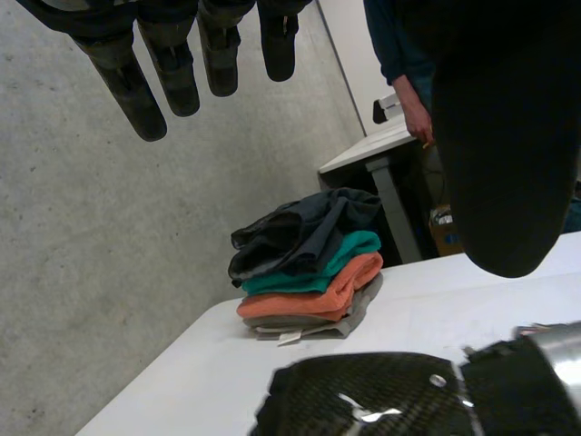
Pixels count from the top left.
- The length of the dark garment at column 297, row 238 is what in millimeters? Roughly is fine. Say it as you would aloud.
- two hundred sixty-seven millimetres
- What depth would a depth sensor at the camera report for the grey cloth at column 351, row 320 in millimeters? Roughly is fine. Say it as you would aloud.
- five hundred fifty-one millimetres
